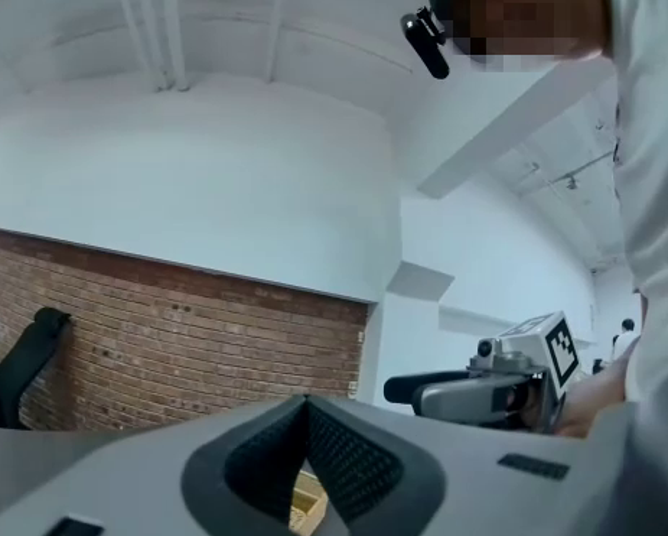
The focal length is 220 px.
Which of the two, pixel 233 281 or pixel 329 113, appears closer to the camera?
pixel 233 281

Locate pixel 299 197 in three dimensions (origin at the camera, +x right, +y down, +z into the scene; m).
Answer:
(-0.201, -0.429, 1.279)

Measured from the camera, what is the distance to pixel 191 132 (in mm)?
1151

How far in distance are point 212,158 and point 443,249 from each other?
4.942 ft

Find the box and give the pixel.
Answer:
(308, 497)

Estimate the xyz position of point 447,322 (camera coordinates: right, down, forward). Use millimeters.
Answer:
(861, 395, 1543)

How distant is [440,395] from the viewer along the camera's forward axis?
136 mm

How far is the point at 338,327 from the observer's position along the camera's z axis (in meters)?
1.298

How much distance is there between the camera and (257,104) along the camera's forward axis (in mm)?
1383

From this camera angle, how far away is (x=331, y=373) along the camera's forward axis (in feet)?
3.983

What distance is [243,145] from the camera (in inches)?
49.13

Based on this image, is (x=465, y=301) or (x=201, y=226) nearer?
(x=201, y=226)

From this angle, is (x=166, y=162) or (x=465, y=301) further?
(x=465, y=301)

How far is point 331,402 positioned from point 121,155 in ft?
5.879

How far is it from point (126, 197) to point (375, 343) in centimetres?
169.9

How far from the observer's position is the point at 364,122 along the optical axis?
168.9cm

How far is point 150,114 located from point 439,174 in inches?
78.26

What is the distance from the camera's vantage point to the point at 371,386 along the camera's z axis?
1.126 meters
